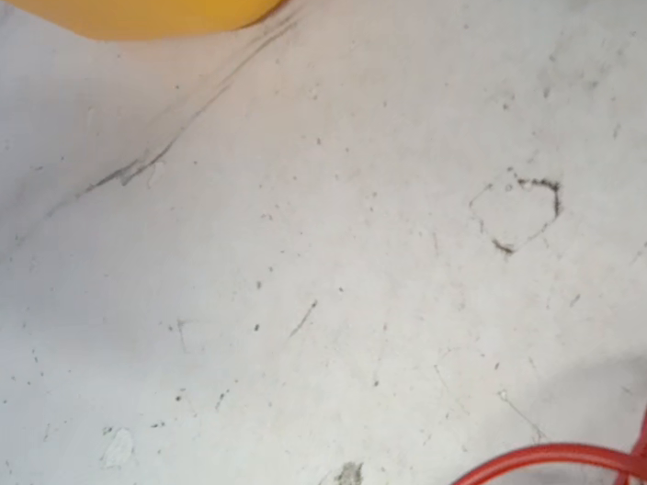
From the camera's viewpoint, the farther of the surface at (509, 197) and the surface at (8, 427) is the surface at (8, 427).
Looking at the surface at (402, 308) and the surface at (28, 259), the one further back is the surface at (28, 259).
From the look of it, the surface at (73, 207) is 11.4 in from the camera.
In this image, the depth of the surface at (53, 322) is roughly 11.1 in.
